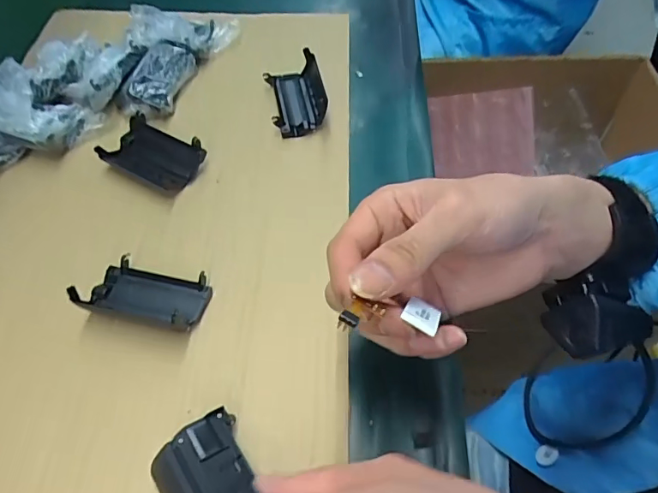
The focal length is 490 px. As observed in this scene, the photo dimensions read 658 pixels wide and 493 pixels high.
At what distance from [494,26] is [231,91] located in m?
0.562

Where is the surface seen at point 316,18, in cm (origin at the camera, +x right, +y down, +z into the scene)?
(-1.3, -24.0, 51.1)

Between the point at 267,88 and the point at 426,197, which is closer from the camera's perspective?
the point at 426,197

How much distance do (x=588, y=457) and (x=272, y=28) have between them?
49.3 cm

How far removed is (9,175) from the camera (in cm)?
38.0

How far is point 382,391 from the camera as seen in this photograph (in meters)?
0.284

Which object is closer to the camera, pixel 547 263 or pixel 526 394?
pixel 547 263

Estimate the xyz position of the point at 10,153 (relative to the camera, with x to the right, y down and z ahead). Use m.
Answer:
(-0.246, -0.072, 0.375)

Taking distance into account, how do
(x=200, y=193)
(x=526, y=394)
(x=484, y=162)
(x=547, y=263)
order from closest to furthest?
(x=547, y=263) < (x=200, y=193) < (x=526, y=394) < (x=484, y=162)

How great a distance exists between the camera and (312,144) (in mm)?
406

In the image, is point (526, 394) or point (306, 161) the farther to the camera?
point (526, 394)

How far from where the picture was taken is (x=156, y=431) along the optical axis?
0.266m

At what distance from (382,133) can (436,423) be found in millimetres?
253

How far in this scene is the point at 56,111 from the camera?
39.2 centimetres

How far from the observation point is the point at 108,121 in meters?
0.396

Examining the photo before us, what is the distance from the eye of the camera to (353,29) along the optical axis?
50.3cm

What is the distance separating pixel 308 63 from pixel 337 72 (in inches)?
2.89

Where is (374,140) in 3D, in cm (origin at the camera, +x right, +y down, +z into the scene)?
(4.0, -9.2, 42.3)

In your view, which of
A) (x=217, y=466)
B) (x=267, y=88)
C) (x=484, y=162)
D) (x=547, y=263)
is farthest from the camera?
(x=484, y=162)

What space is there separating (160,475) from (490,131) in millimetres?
636

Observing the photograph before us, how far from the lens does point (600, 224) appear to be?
269 mm

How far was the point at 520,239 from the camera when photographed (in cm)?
24.3

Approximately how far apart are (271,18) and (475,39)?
49.4 cm
